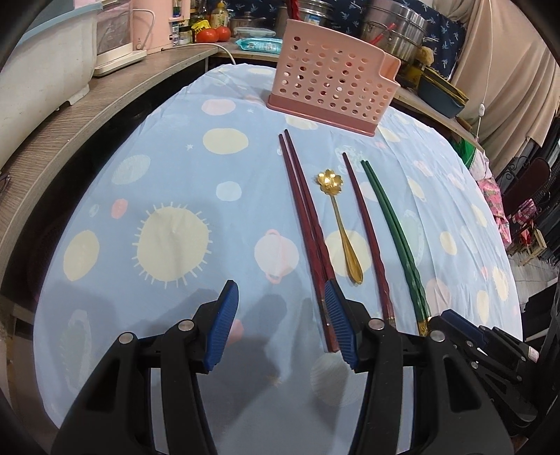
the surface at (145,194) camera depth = 0.168 metres
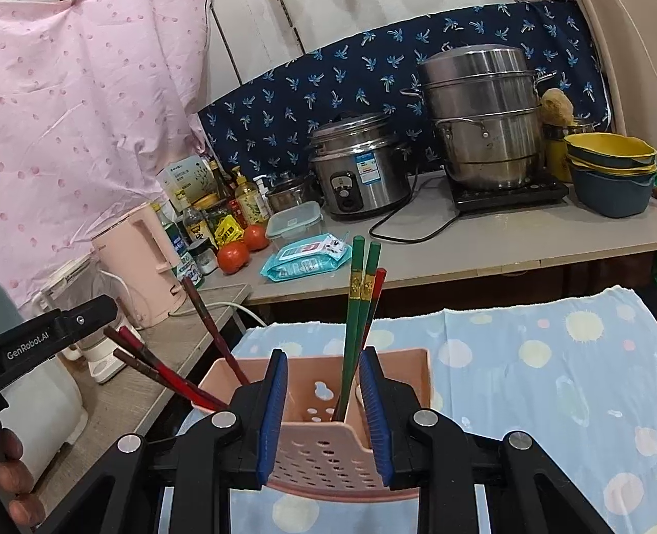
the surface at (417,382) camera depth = 0.231 metres
